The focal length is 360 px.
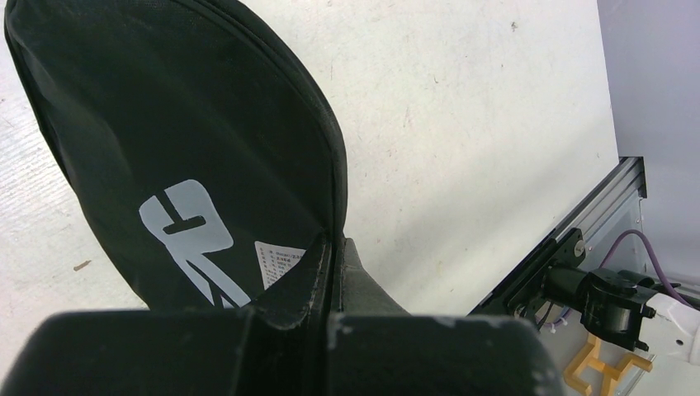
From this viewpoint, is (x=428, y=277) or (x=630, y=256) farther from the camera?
(x=630, y=256)

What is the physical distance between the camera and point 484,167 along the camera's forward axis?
467 millimetres

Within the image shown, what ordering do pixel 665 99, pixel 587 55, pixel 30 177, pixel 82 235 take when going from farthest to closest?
pixel 665 99, pixel 587 55, pixel 82 235, pixel 30 177

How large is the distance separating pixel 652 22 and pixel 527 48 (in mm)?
222

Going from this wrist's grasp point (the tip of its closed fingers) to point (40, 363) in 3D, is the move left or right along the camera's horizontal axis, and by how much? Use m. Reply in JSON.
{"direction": "left", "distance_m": 0.022}

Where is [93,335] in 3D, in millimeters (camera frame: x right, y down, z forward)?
(-24, 12, 33)

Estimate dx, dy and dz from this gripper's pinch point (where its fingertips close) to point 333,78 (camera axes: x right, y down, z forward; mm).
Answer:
(-9, -136, 194)

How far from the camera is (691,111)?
0.559m

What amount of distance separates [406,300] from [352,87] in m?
0.263

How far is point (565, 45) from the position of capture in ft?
1.635

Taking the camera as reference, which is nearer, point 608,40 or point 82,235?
point 82,235

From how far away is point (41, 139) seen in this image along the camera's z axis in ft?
0.812

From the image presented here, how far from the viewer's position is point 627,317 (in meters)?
0.460

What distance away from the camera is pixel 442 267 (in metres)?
0.465

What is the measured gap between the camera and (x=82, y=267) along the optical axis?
0.273 metres

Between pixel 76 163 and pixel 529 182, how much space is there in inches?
20.90

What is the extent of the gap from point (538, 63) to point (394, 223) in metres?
0.302

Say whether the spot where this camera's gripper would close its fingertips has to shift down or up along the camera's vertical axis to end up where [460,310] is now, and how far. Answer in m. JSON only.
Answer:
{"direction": "down", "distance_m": 0.135}

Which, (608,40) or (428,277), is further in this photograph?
(608,40)

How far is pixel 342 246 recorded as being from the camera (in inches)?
5.07

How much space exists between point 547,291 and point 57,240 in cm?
62.6

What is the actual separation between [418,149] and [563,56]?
283 mm

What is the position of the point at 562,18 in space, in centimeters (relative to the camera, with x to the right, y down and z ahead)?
(29.5, -25.3, 48.5)

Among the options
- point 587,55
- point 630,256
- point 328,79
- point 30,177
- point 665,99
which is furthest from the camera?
point 630,256

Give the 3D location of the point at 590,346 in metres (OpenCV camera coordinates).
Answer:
(0.475, 0.281, 0.691)

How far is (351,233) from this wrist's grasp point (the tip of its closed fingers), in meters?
0.237

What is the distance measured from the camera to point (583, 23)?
508mm
